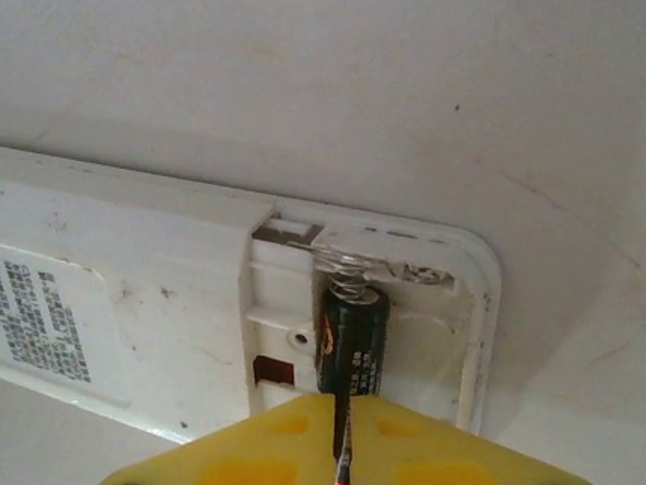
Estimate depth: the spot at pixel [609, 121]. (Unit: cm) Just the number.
7.2
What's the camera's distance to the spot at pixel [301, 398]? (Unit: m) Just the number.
0.089
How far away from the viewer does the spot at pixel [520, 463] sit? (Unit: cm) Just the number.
7.0
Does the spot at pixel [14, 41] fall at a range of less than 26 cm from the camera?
Yes
